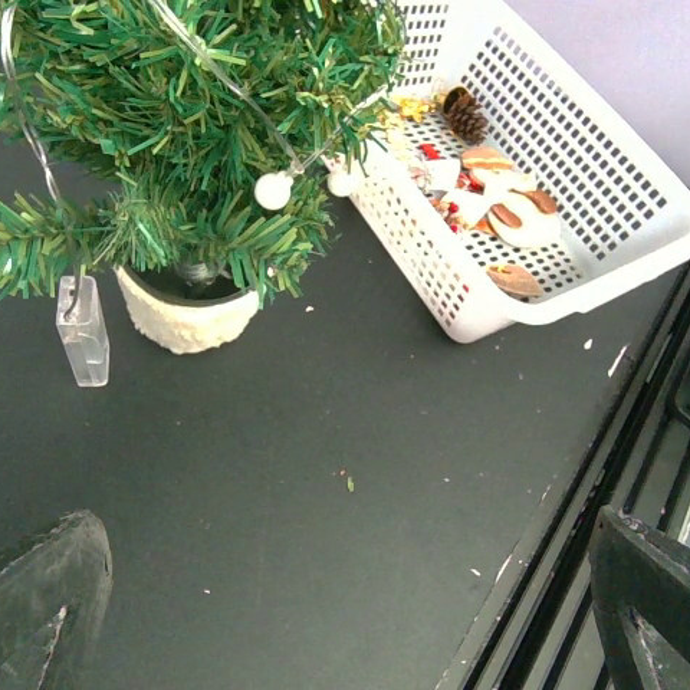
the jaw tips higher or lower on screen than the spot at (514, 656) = Higher
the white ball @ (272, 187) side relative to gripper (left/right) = Left
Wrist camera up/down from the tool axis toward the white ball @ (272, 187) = Up
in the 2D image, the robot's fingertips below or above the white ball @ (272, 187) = Below
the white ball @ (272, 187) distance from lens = 0.24 metres
